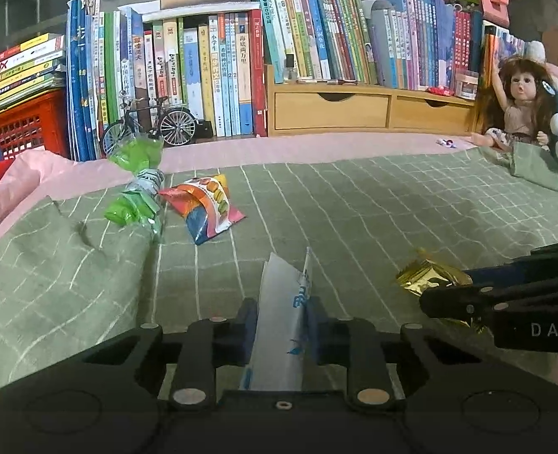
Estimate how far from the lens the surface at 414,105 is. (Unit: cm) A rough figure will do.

about 57 cm

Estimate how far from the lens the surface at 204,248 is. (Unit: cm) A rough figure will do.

about 24 cm

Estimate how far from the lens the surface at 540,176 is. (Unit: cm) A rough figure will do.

about 39 cm

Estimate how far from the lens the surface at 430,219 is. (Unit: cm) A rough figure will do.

about 28 cm

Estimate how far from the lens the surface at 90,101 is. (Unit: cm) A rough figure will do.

about 42 cm

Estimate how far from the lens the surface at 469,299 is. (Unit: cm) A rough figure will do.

about 14 cm

